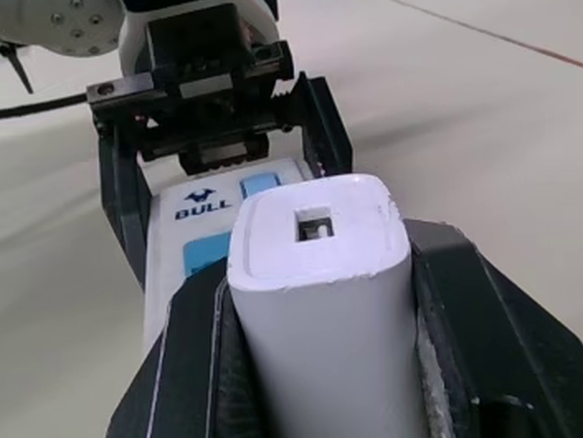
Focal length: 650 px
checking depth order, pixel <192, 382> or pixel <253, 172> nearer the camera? pixel <192, 382>
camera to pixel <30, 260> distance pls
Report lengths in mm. 287 mm
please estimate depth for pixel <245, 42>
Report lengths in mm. 238 mm
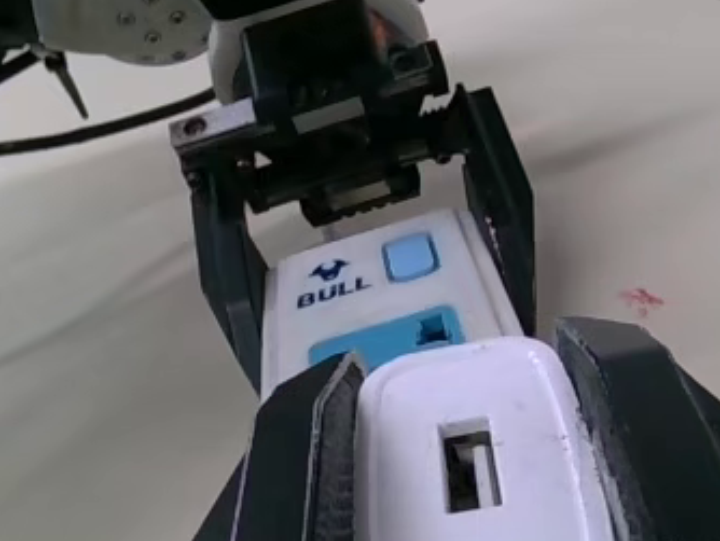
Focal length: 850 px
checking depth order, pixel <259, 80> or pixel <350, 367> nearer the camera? pixel <350, 367>
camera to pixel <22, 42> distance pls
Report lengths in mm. 276 mm
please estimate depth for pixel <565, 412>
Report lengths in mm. 86 mm
